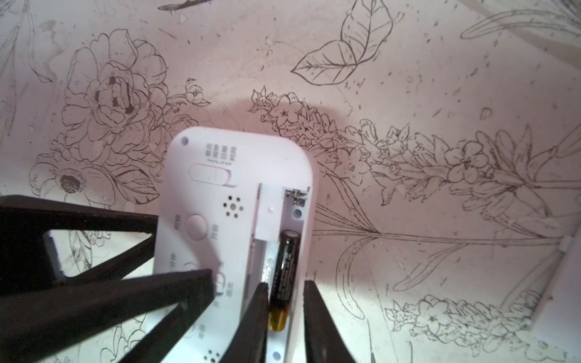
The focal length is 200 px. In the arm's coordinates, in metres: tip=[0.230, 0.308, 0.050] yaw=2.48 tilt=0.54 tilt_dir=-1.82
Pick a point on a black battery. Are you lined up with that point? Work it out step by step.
Black battery: at (284, 276)
Where the gripper would land: (286, 294)
Offset right in the picture ≈ -0.001 m
Offset up in the picture ≈ 0.008 m
Picture right, in the arm's axes = (cos(yaw), sin(yaw)) = (cos(2.48), sin(2.48)) = (-0.789, 0.614)
Picture up, in the arm's axes = (-sin(yaw), cos(yaw)) = (-0.614, -0.789)
Move = offset right × picture right + offset up × picture up = -0.001 × (-0.789, 0.614) + 0.008 × (-0.614, -0.789) = (-0.004, -0.007) m
Target = tip + move = (0.230, 0.308) + (-0.004, -0.007) = (0.226, 0.301) m
Length of the move = √((-0.004)² + (-0.007)²) = 0.008 m
Lined up (within 0.02 m)? 0.008 < 0.02, so yes
